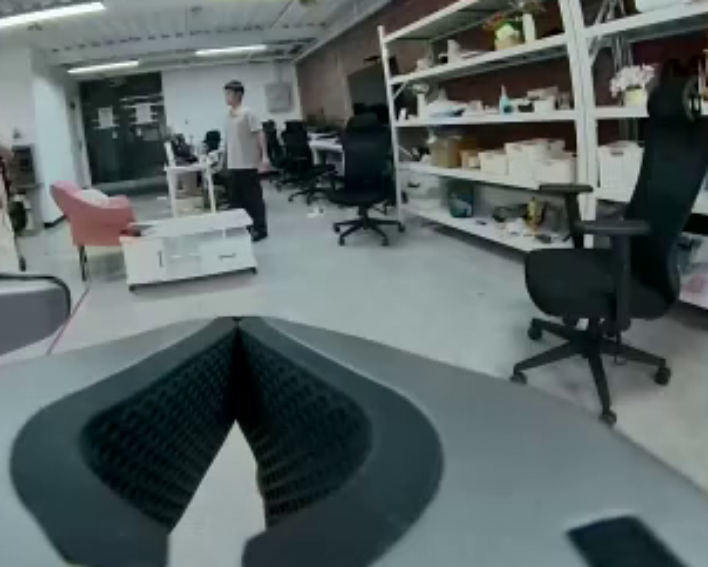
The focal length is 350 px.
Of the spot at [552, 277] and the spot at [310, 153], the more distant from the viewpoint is the spot at [310, 153].
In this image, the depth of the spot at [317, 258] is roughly 10.0 feet.
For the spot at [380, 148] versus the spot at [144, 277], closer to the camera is the spot at [144, 277].
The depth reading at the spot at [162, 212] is 14.1 feet.
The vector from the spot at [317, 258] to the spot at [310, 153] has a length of 8.1 feet.
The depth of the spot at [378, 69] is 12.0 feet.
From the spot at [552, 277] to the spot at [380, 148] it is 7.5 feet.
